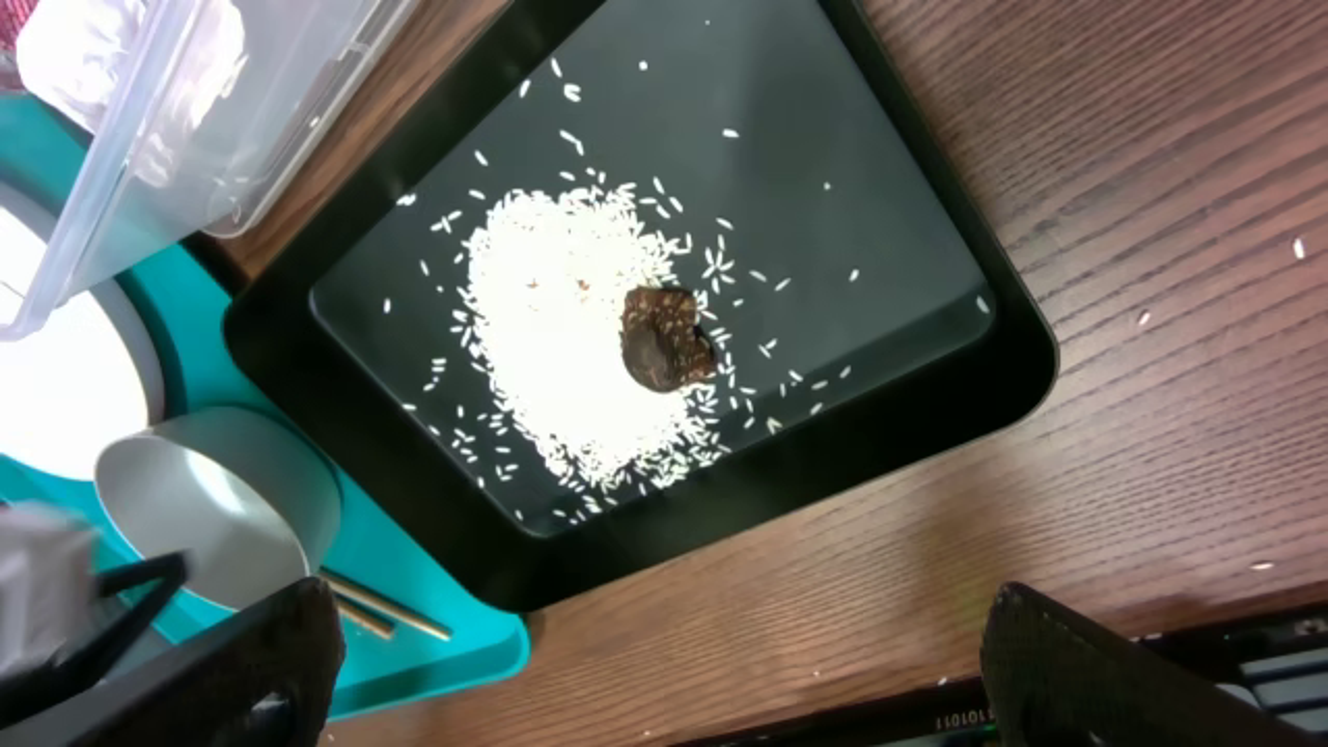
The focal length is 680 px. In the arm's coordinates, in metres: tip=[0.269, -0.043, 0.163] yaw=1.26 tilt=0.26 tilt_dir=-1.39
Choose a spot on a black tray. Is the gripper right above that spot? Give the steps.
Black tray: at (961, 364)
Where the gripper would land: (772, 223)
Offset right in the picture ≈ 0.072 m
Offset up in the picture ≈ -0.045 m
Picture right, in the arm's axes = (cos(yaw), sin(yaw)) = (cos(1.26), sin(1.26)) = (0.306, 0.952)
Picture up, in the arm's axes = (-sin(yaw), cos(yaw)) = (-0.952, 0.306)
Move = offset right × picture right + offset up × picture up = 0.072 × (0.306, 0.952) + (-0.045) × (-0.952, 0.306) = (0.065, 0.055) m
New position = tip + move = (0.269, -0.043) + (0.065, 0.055) = (0.334, 0.012) m
Length of the move = √(0.065² + 0.055²) = 0.085 m
Lined up (within 0.02 m)? 0.085 ≥ 0.02, so no
